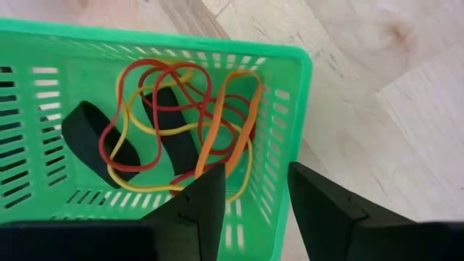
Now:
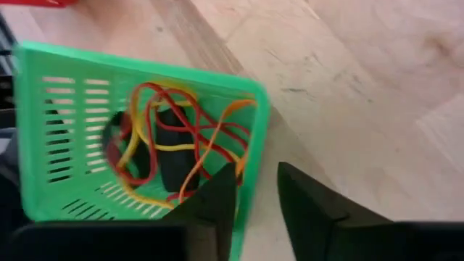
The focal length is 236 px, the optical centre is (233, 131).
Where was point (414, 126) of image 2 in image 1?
[374, 98]
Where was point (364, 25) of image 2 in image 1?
[340, 11]
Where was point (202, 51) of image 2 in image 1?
[192, 25]
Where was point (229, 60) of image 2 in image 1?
[219, 35]
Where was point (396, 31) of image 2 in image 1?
[366, 18]
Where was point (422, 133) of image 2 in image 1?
[379, 103]
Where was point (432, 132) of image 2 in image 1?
[387, 102]
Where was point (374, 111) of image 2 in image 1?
[345, 85]
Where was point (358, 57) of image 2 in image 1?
[334, 39]
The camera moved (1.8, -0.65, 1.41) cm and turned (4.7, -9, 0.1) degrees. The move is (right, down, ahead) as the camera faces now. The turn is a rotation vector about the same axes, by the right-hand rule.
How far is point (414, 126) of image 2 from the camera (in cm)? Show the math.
In image 1: (374, 98)
Lens distortion: small
Without the rotation = (374, 98) rotated by (-4.7, 9, -0.1) degrees = (428, 115)
Parallax in x = 428 - 414 = 14 px
Pixels from centre = 428 - 233 = 195 px
Depth = (focal length * move right - pixels from centre * move ahead) / parallax = (236 * 1.8 - 195 * 1.41) / 14 = (424.8 - 274.95) / 14 = 149.85 / 14 = 10.7 cm
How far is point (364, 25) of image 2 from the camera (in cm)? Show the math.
In image 1: (340, 11)
Lens distortion: small
Without the rotation = (340, 11) rotated by (-4.7, 9, -0.1) degrees = (383, 25)
Parallax in x = 383 - 364 = 19 px
Pixels from centre = 383 - 233 = 150 px
Depth = (focal length * move right - pixels from centre * move ahead) / parallax = (236 * 1.8 - 150 * 1.41) / 19 = (424.8 - 211.5) / 19 = 213.3 / 19 = 11.2 cm
